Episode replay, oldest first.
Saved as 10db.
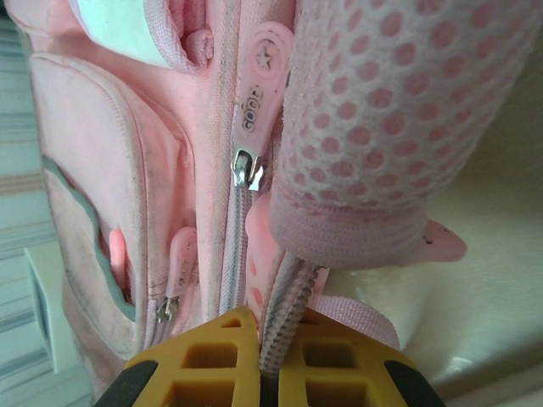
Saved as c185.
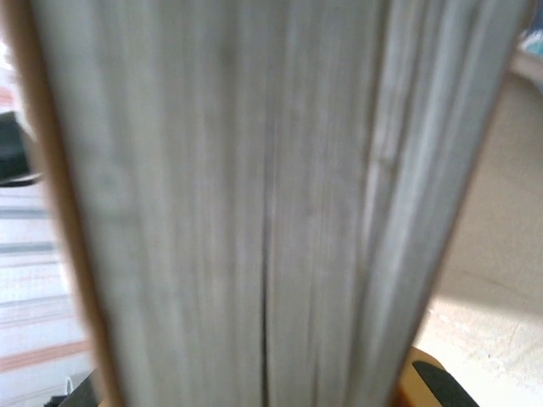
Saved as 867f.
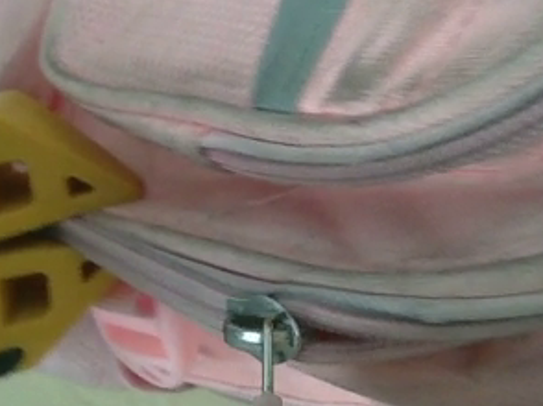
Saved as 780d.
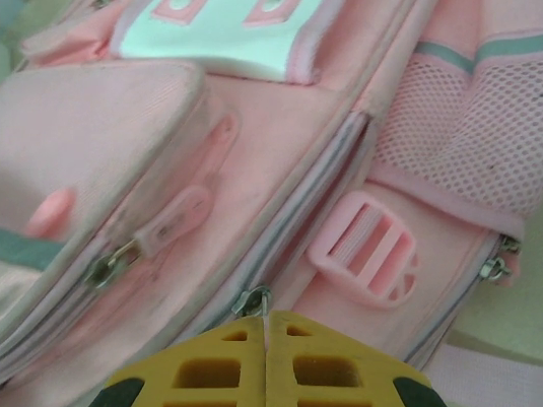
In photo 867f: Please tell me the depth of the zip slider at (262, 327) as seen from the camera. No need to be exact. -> 12 cm
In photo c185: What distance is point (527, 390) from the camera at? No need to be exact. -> 17 cm
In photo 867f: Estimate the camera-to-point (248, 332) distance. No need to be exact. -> 12 cm
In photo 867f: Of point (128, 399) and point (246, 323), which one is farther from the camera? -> point (128, 399)
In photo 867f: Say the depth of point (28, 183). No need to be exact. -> 15 cm
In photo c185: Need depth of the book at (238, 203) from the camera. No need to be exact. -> 5 cm
